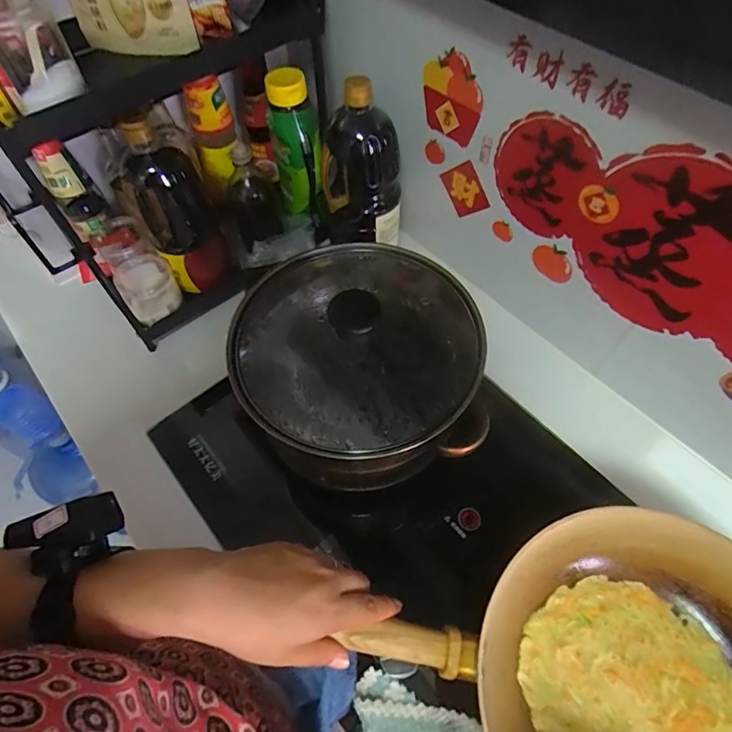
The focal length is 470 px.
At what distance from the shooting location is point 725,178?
401mm

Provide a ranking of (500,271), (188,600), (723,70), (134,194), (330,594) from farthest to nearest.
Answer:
(500,271) > (723,70) > (134,194) > (330,594) > (188,600)

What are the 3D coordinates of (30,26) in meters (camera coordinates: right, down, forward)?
(-0.301, -0.305, 0.423)

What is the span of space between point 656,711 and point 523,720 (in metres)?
0.111

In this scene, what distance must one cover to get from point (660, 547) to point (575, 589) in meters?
0.086

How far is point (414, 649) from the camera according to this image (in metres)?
0.368

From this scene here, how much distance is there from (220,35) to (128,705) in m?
0.681

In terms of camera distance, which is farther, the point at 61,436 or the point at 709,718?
the point at 61,436

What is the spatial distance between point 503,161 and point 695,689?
0.565 m

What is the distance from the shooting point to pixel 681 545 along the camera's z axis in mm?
426

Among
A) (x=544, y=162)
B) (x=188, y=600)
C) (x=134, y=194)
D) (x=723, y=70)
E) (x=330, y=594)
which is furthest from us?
(x=723, y=70)

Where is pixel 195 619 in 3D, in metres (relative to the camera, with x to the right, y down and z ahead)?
(-0.110, 0.164, 0.304)

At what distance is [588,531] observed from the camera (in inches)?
17.09

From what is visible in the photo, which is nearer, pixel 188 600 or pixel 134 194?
pixel 188 600

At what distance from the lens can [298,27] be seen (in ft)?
2.005

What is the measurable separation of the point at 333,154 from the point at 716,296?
47.6 cm

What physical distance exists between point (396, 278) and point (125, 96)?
1.171 feet

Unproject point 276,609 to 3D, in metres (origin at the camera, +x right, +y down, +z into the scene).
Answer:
(-0.061, 0.165, 0.319)

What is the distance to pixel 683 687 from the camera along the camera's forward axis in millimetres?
406

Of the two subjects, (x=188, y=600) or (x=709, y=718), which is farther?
(x=709, y=718)

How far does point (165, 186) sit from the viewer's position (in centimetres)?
58.3

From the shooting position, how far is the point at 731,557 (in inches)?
16.23

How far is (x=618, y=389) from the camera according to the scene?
0.654 m
